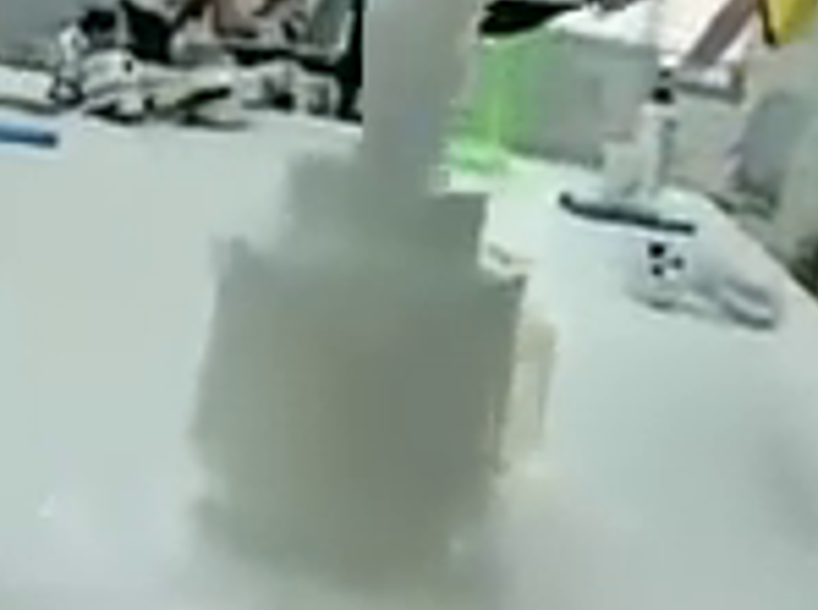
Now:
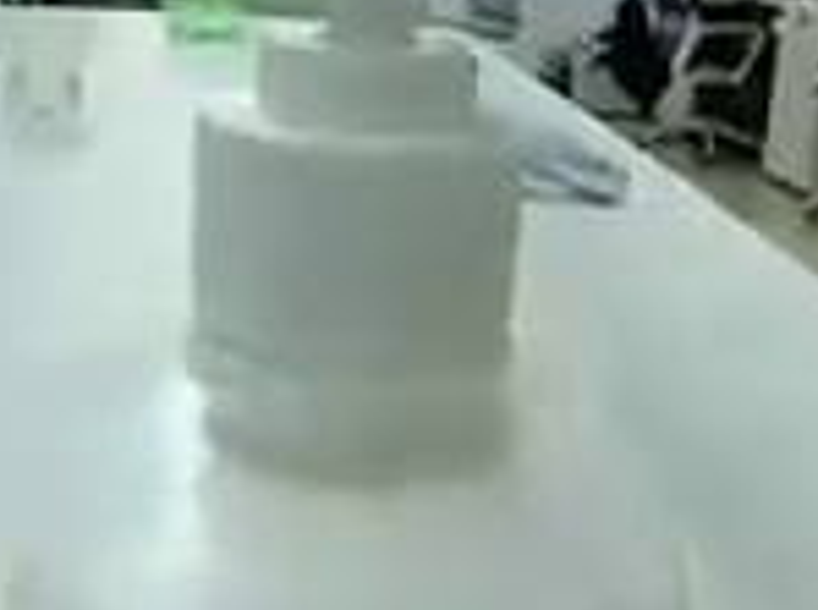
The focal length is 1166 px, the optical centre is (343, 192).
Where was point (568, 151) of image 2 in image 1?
[733, 279]
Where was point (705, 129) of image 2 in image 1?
out of view
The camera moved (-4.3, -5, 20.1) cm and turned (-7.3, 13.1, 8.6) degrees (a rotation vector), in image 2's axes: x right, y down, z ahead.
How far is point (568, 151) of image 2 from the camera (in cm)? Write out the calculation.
Same point in image 1: (733, 279)
Lens distortion: too large to triangulate
Depth by eye ≈ 79.1 cm
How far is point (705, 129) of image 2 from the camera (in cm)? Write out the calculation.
Same point in image 1: out of view, so can't triangulate
Depth by eye ≈ 497.4 cm
